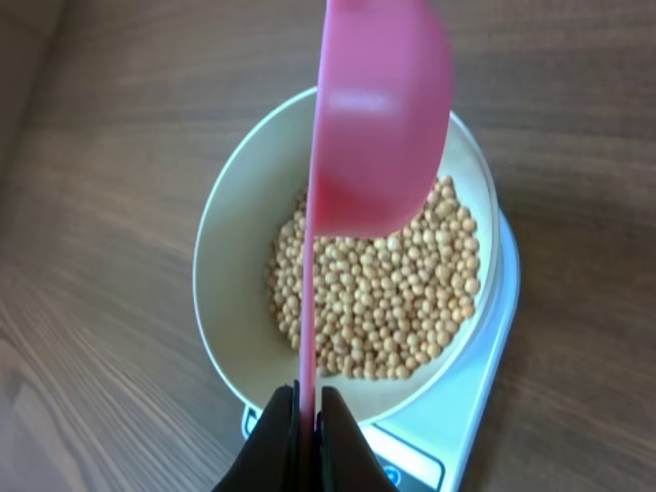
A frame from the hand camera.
The spot at [409, 401]: less than 4 inches from camera? (yes/no)
no

What's the depth to the spot at [280, 246], in inches? Round it.
11 inches

What's the depth of the spot at [626, 215] in this frame, in inches? Round it.
9 inches

